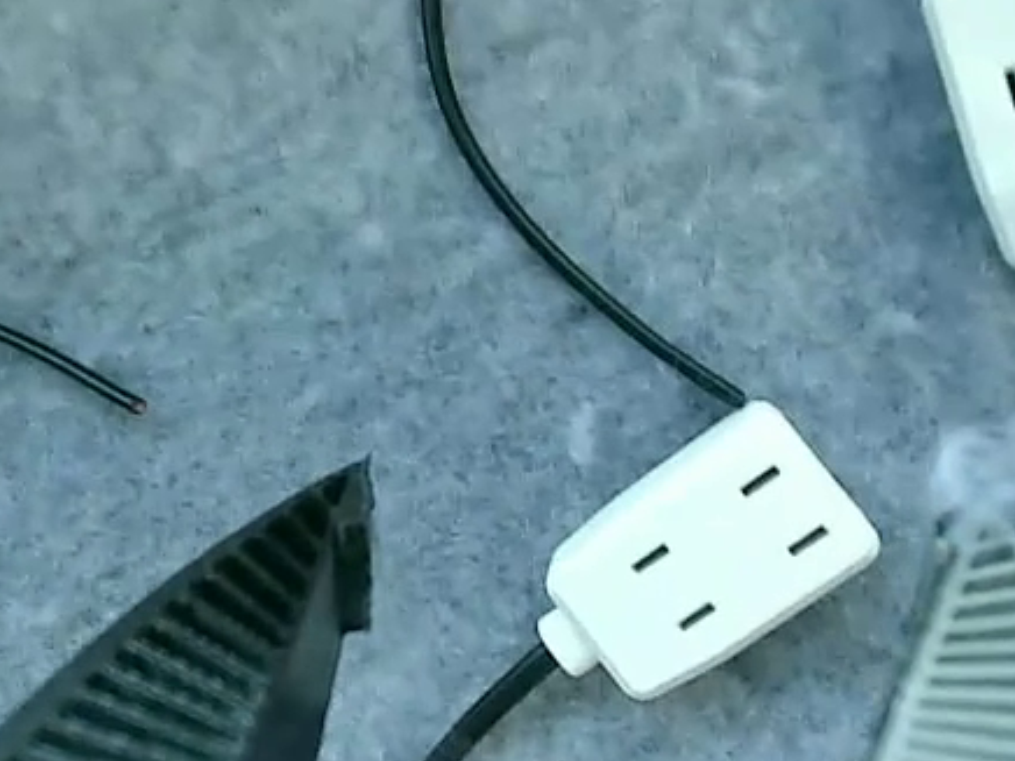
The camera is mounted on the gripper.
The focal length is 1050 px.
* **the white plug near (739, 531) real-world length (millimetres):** 55
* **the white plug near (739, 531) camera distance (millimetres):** 166
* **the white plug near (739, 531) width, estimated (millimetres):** 30
